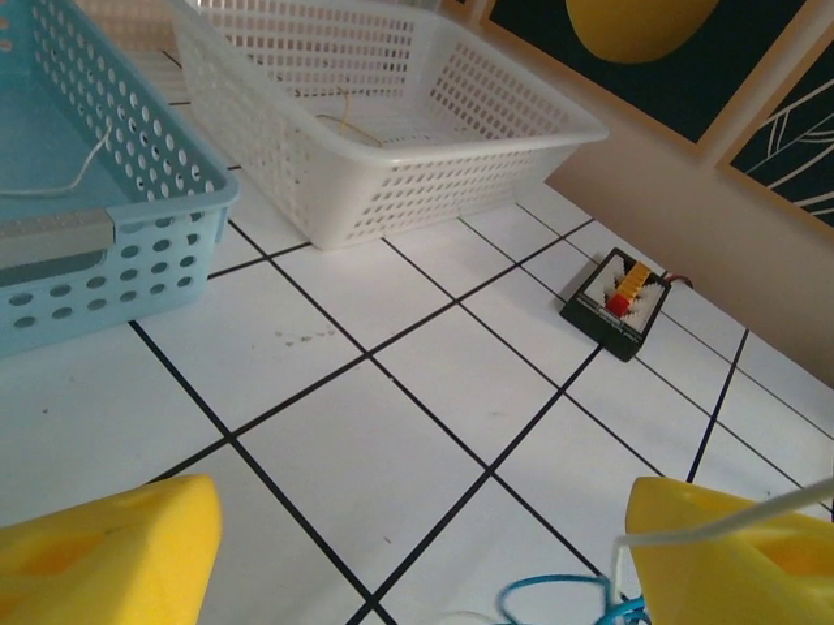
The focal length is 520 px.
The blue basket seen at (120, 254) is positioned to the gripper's left.
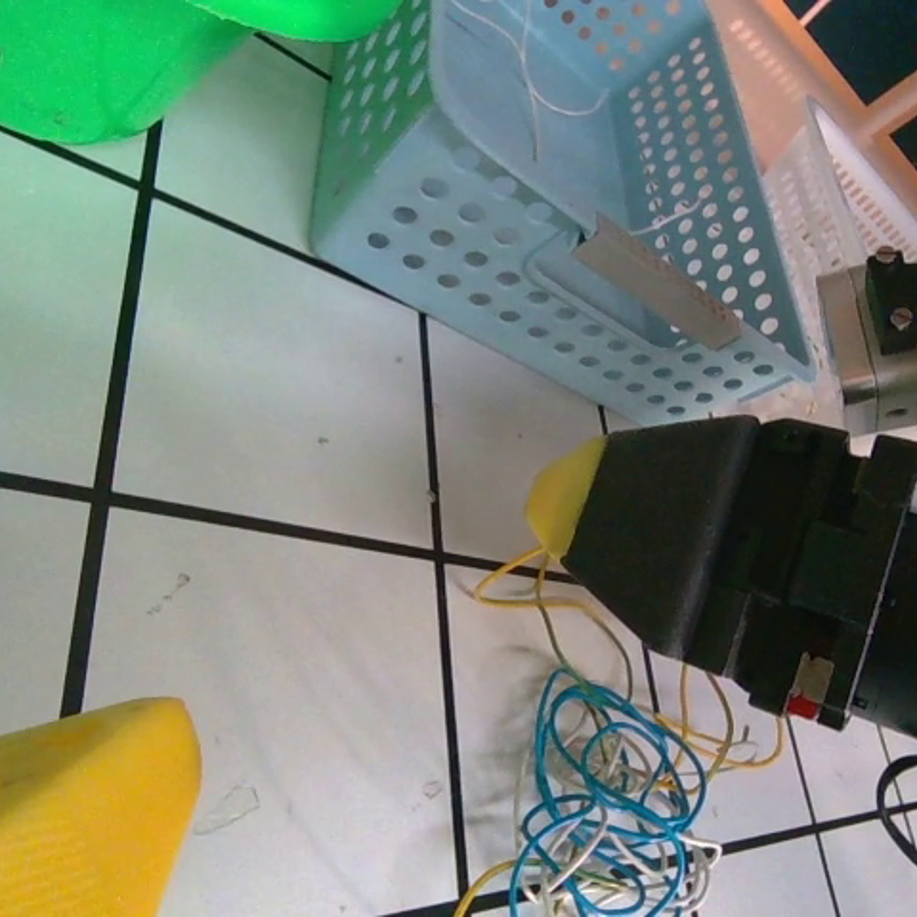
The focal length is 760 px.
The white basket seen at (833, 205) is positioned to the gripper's right.
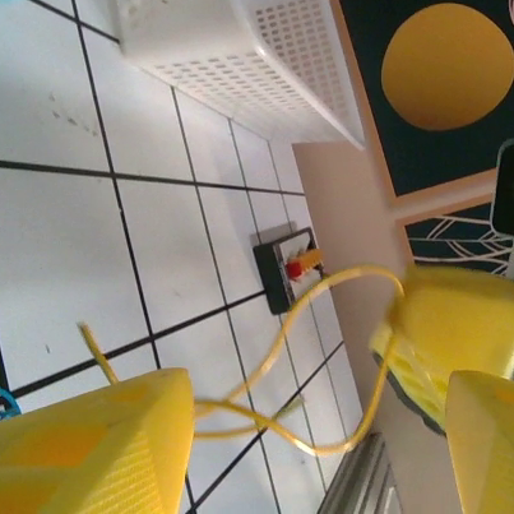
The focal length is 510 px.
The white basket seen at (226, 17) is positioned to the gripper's left.
